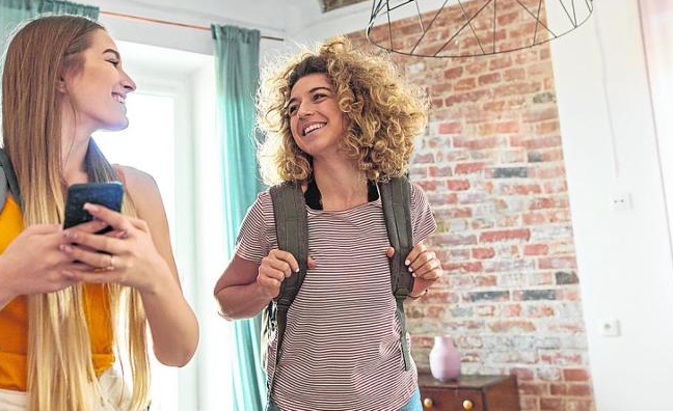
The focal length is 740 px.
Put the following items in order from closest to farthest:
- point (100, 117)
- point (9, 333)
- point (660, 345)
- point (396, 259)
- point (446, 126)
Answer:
point (9, 333) → point (100, 117) → point (396, 259) → point (660, 345) → point (446, 126)

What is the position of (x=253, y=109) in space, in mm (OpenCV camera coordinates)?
(-495, -576, 4359)

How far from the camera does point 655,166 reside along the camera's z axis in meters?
3.49

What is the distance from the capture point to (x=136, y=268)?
2.84 ft

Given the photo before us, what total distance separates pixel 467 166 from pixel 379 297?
8.06 feet

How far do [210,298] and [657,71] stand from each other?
270 centimetres

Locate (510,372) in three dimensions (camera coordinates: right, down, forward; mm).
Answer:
(875, 836, 3819)

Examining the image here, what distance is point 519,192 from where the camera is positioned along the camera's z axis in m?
3.85

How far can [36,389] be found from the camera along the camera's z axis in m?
0.86

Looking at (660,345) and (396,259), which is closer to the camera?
(396,259)

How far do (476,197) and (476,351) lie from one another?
2.64 ft

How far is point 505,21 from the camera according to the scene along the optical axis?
3928mm

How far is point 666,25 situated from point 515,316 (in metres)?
1.58

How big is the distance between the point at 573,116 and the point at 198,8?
88.1 inches

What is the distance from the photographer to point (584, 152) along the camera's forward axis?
145 inches

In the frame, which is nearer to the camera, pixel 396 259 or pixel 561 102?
pixel 396 259

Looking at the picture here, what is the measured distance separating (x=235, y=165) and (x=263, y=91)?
2157mm

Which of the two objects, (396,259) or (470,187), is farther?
(470,187)

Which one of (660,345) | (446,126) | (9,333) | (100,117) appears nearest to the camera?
(9,333)

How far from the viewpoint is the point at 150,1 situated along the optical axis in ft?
13.5

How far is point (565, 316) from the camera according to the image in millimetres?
3693

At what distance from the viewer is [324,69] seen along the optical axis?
1.91 meters

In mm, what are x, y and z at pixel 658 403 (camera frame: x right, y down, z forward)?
(1452, 887, 3446)
